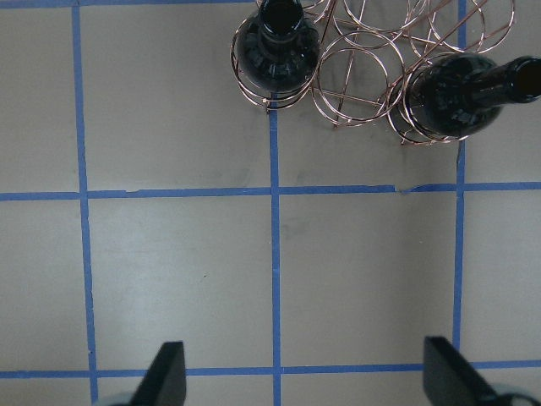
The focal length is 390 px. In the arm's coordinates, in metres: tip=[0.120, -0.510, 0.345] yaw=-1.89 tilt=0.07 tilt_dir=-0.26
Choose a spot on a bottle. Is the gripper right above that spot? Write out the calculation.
Bottle: pixel (279, 40)
Spot straight below the gripper: (283, 241)
Gap right in the image ≈ -0.006 m
Gap up in the image ≈ 0.158 m
Image right, in the arm's axes = (cos(yaw), sin(yaw)) = (cos(-1.89), sin(-1.89)) = (-0.314, -0.949)
Image up, in the arm's axes = (-sin(yaw), cos(yaw)) = (0.949, -0.314)
Move = gap right × image right + gap up × image up = -0.006 × (-0.314, -0.949) + 0.158 × (0.949, -0.314) = (0.152, -0.044) m
Target = tip + move = (0.120, -0.510) + (0.152, -0.044) = (0.272, -0.554) m
Distance to move = √(0.152² + (-0.044)²) = 0.158 m
Lined up (within 0.02 m)? 0.158 ≥ 0.02, so no
